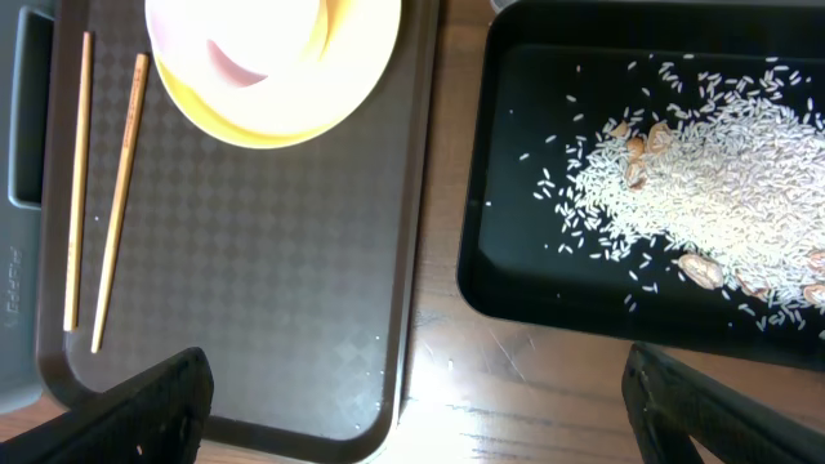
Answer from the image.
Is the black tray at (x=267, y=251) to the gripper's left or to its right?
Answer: left
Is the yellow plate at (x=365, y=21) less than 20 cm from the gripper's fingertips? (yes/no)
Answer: no
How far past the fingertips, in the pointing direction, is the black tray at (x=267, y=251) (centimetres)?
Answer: 20.4 cm
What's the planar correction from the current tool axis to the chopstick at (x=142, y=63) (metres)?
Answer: left 0.208 m; up 0.055 m
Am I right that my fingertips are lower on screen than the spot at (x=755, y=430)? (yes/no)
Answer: no
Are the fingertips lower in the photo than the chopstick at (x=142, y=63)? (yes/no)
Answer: yes
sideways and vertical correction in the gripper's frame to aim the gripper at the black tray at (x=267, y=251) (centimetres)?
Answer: left 10.7 cm; down 7.3 cm
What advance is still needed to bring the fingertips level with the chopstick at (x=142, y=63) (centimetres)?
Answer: 27.2 cm
